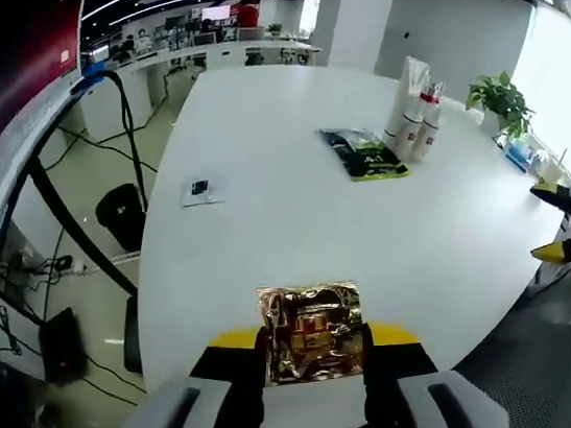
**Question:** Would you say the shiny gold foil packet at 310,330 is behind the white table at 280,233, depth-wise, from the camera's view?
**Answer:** Nope.

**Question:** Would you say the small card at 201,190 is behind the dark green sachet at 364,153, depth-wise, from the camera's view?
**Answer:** Nope.

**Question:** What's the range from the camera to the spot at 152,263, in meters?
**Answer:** 0.186 m.

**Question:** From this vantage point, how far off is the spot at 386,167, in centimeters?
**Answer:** 31.8 cm.

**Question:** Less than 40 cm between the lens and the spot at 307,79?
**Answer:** Nope.

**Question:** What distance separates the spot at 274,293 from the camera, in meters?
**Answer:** 0.114 m.

